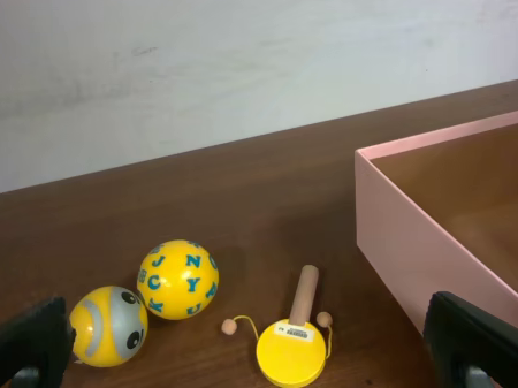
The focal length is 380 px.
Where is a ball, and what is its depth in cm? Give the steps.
Location: (177, 273)
Endpoints: (142, 298), (214, 260)
Apparent span = sqrt((214 - 142)^2 + (298 - 260)^2) = 81 px
True span: about 6.2 cm
Depth = focal length * true span / apparent span = 380 * 6.2 / 81 = 29.1 cm
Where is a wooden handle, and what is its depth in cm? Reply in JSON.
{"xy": [309, 279], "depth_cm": 31.3}
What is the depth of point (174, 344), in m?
0.295
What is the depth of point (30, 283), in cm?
38.6
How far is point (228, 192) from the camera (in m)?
0.484
